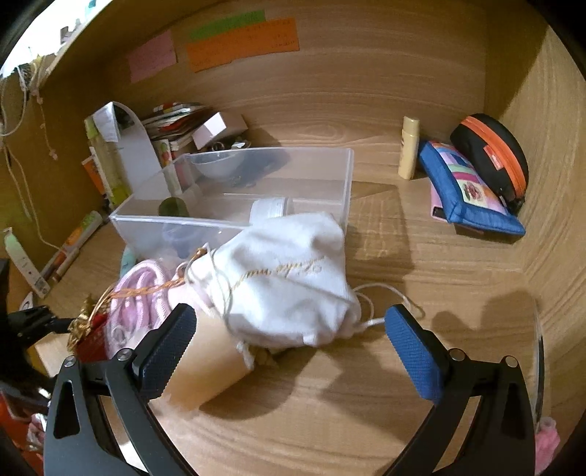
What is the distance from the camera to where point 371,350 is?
15.0 cm

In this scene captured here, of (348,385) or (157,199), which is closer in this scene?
(348,385)

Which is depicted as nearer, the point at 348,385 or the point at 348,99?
the point at 348,385

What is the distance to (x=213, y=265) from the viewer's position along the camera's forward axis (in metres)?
0.13

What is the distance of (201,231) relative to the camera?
175mm

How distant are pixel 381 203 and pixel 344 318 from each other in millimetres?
209

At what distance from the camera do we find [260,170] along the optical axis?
29.9 cm

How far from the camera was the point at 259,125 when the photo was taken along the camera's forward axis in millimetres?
371

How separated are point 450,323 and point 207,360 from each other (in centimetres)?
19.0

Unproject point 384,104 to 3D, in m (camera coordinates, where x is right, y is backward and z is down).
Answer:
(0.153, -0.290, -0.224)

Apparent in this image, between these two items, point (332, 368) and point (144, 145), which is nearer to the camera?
point (332, 368)

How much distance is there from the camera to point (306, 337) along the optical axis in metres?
0.12

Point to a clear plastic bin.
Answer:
[344, 176]

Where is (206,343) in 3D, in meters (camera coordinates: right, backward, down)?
(-0.048, -0.115, 0.058)

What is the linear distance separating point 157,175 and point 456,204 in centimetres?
36.7

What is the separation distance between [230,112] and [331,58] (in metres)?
0.21

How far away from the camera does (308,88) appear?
1.005ft

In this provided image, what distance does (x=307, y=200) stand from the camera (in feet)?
0.99
